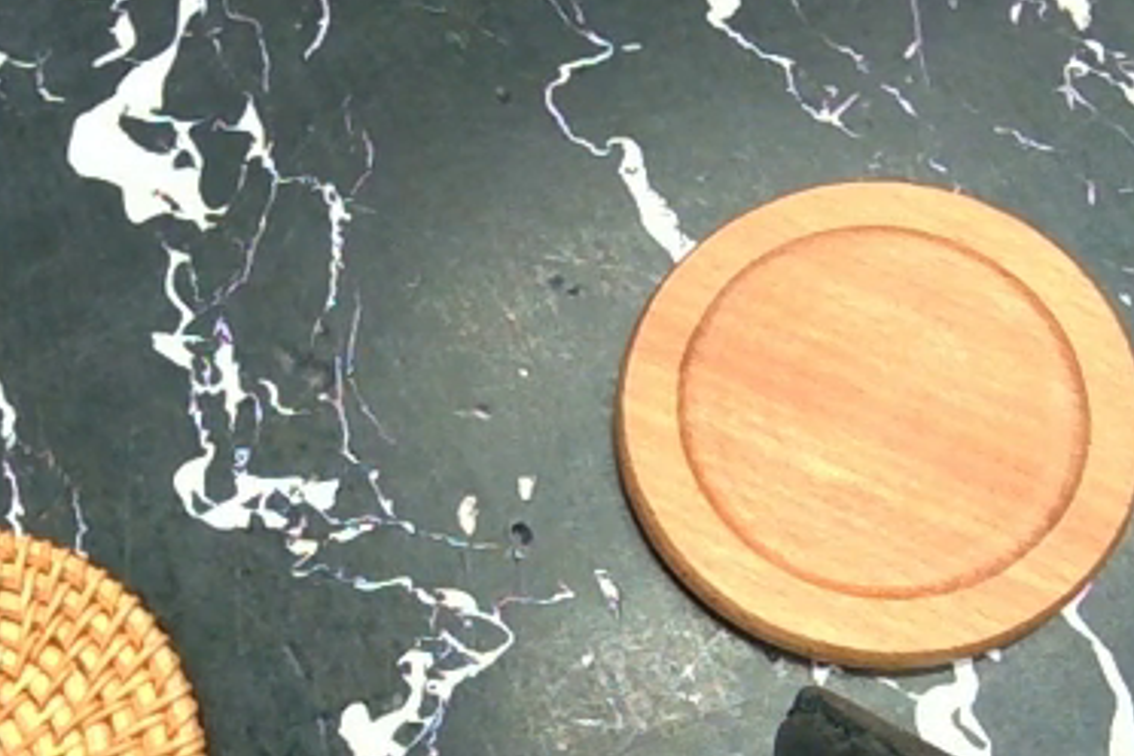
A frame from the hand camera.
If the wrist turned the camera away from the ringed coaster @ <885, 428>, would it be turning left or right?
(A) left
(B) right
A
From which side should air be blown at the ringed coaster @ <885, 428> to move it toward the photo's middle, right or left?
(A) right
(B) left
A
